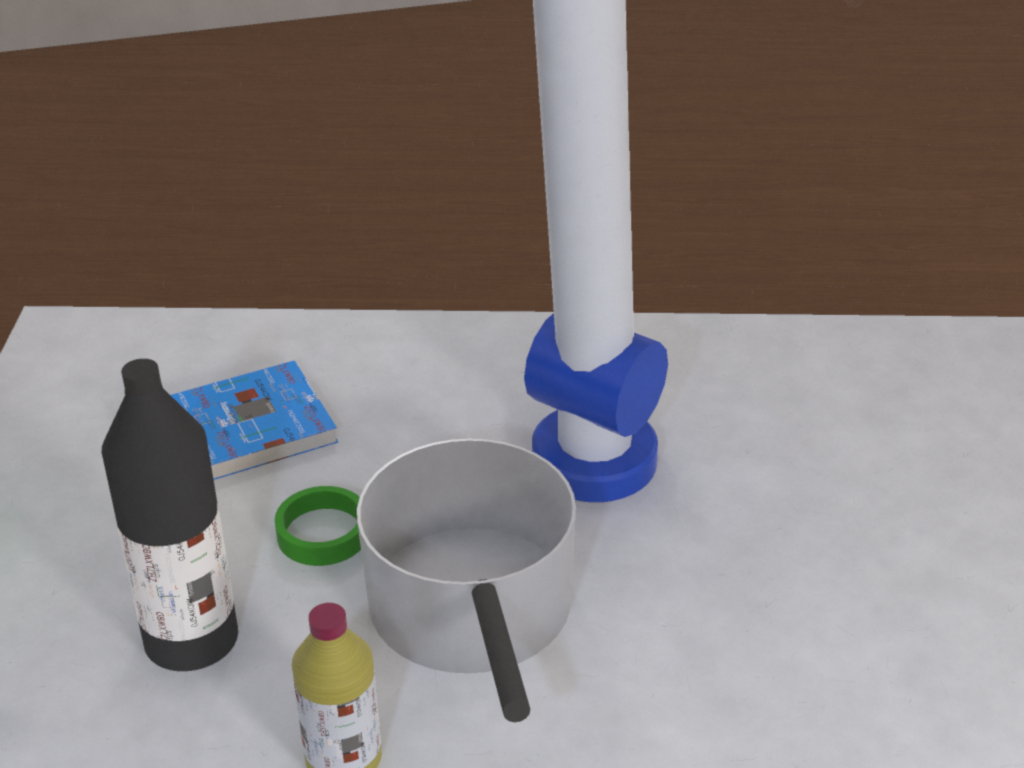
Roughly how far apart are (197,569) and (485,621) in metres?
0.262

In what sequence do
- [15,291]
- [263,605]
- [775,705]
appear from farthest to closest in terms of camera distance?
[15,291] > [263,605] > [775,705]

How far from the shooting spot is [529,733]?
1.391 meters

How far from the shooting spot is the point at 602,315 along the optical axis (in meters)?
1.512

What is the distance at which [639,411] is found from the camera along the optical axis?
159.6 centimetres

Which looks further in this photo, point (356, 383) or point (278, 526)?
point (356, 383)

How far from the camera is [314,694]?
50.51 inches

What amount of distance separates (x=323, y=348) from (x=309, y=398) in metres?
0.124

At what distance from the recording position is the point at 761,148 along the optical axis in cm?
375.9

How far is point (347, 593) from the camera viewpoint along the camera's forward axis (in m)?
1.532

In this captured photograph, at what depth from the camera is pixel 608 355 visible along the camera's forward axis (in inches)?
60.88

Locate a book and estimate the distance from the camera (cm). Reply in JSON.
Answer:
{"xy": [259, 418], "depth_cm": 171.8}

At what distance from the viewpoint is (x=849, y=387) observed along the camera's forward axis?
1782 millimetres

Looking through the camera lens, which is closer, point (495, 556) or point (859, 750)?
point (859, 750)

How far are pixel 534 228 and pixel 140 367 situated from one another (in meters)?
2.234

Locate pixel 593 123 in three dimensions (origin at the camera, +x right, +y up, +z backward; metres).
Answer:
(0.070, 0.224, -1.370)

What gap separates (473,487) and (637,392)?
18.7cm

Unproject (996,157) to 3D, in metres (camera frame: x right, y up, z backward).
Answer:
(1.128, 0.527, -3.709)
